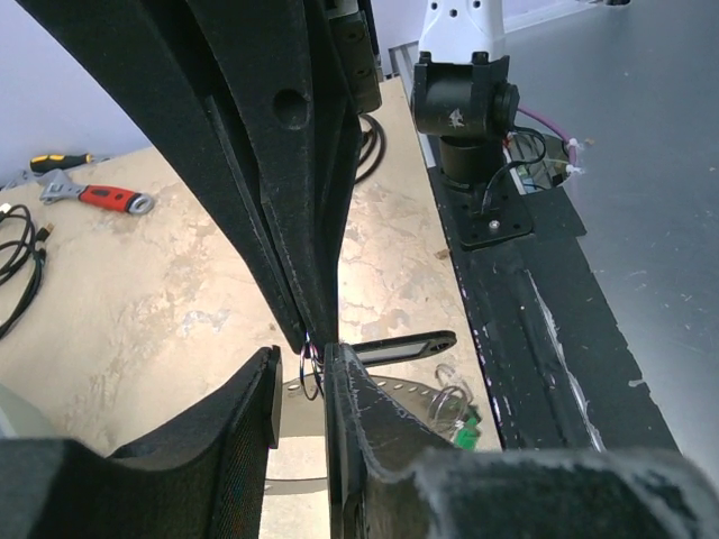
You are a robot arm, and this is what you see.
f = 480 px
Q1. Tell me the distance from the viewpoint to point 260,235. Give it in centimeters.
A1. Approximately 12.6 cm.

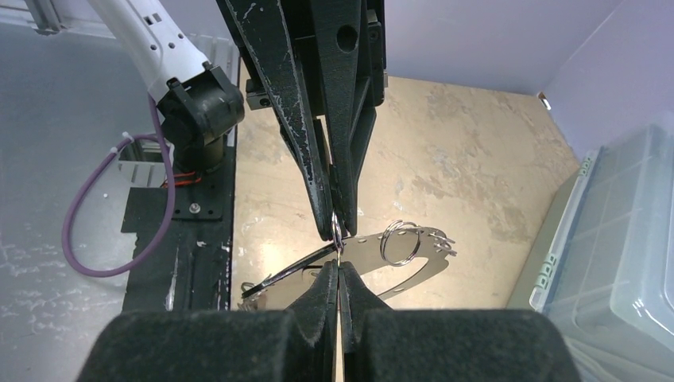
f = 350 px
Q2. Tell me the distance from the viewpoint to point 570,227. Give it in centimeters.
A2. Approximately 45.4 cm.

